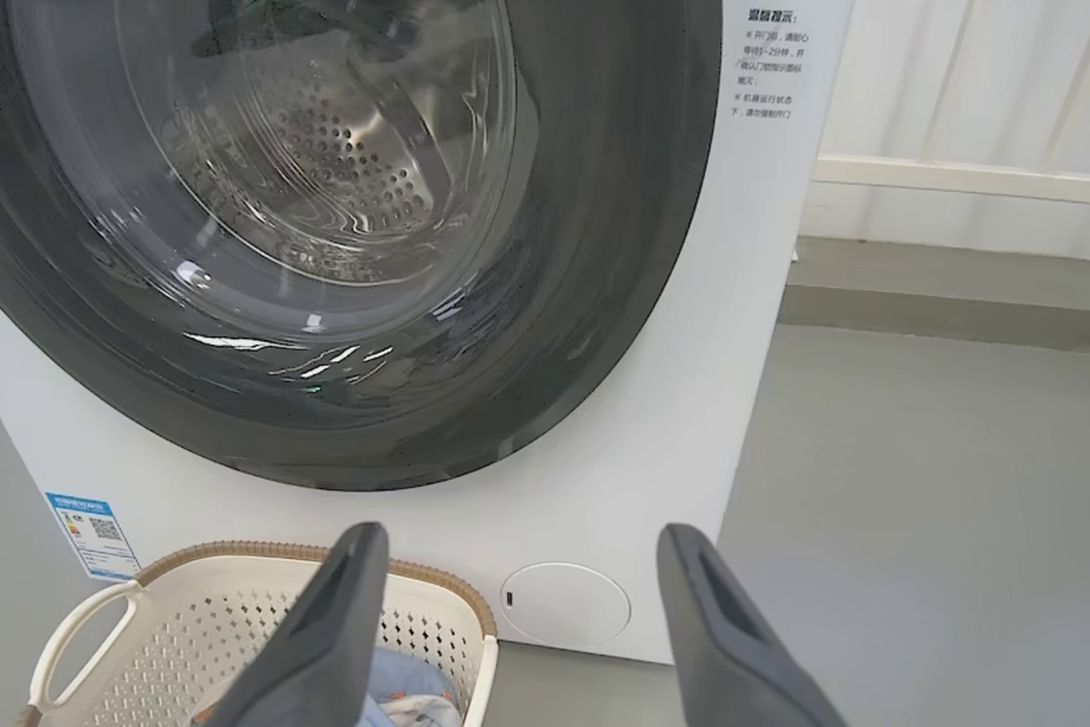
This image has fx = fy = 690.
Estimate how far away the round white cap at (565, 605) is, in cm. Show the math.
Real span: about 10.5 cm
Edge pixels: (499, 596), (631, 615)
Span in pixels = sqrt((631 - 499)^2 + (615 - 596)^2) = 133 px
Distance = focal length * real span / span in pixels = 690 * 10.5 / 133 = 54.5 cm
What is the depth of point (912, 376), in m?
0.971
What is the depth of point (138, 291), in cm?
42.9
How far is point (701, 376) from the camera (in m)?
0.403
